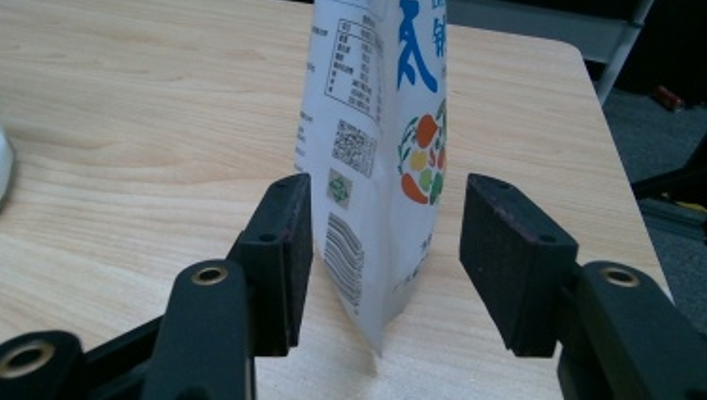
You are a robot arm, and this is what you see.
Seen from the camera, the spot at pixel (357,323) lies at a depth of 165mm.
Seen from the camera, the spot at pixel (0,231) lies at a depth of 202mm.
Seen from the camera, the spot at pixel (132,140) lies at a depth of 266mm.
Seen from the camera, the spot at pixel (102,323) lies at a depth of 168mm.
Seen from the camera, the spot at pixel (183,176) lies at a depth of 242mm.
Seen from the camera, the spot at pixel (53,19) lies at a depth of 415mm.
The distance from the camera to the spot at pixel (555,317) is 77mm.
